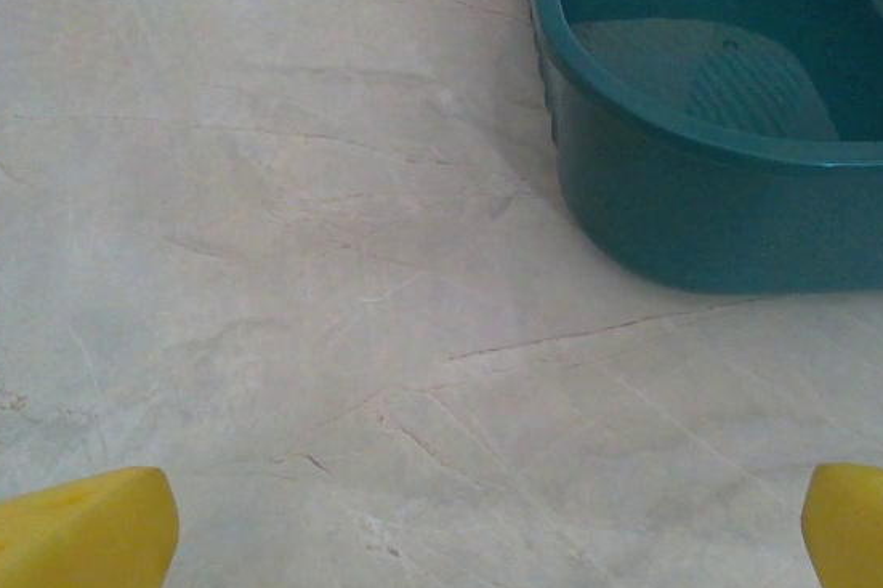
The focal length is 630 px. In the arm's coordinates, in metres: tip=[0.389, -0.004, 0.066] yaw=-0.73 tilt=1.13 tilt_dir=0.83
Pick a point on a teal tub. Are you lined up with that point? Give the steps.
Teal tub: pixel (771, 53)
Going straight down, the gripper lands at: (483, 576)
Error right in the picture ≈ 0.107 m
Error up in the picture ≈ 0.173 m
Picture right, in the arm's axes = (cos(yaw), sin(yaw)) = (cos(-0.73), sin(-0.73)) = (0.745, -0.667)
Picture up, in the arm's axes = (-sin(yaw), cos(yaw)) = (0.667, 0.745)
Move = error right × picture right + error up × picture up = 0.107 × (0.745, -0.667) + 0.173 × (0.667, 0.745) = (0.195, 0.058) m
Goal = tip + move = (0.389, -0.004) + (0.195, 0.058) = (0.584, 0.054) m
Distance to move = √(0.195² + 0.058²) = 0.203 m
Lined up (within 0.02 m)? 0.203 ≥ 0.02, so no
